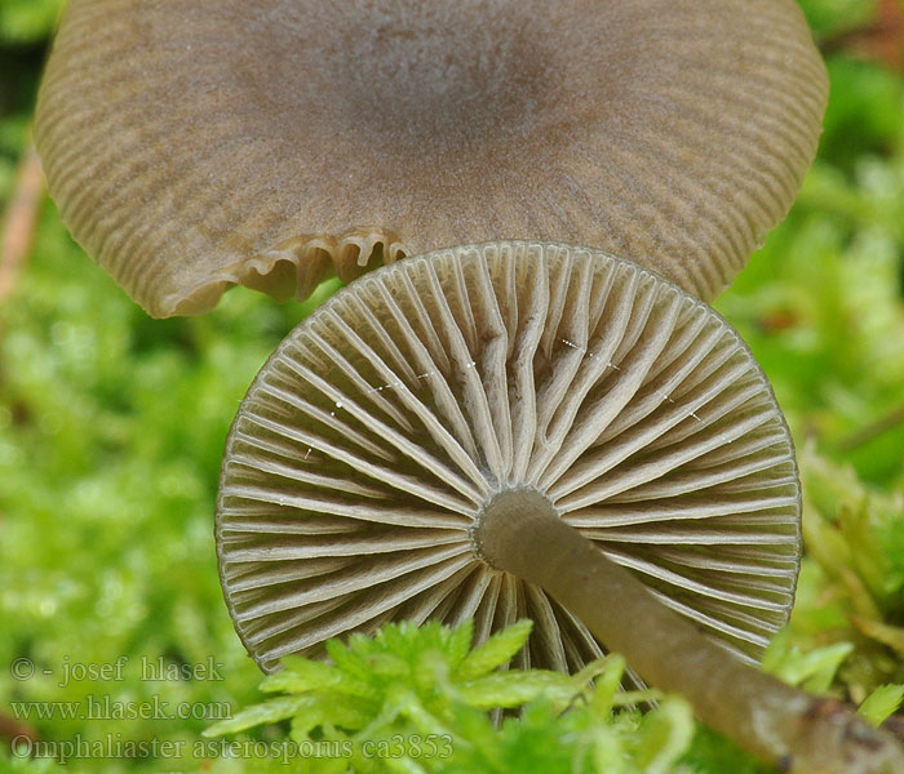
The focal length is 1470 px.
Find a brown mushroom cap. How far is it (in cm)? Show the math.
Pixel: (500, 423)
Opposite edges: (226, 470), (789, 439)
Size in the image = sqrt((789 - 226)^2 + (470 - 439)^2) = 564 px
Actual size ≈ 2.0 cm
Distance from the camera = focal length * actual size / size in the image = 1470 * 2.0 / 564 = 5.2 cm
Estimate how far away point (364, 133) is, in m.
0.058
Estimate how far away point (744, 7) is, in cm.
6.0
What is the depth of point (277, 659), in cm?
5.4
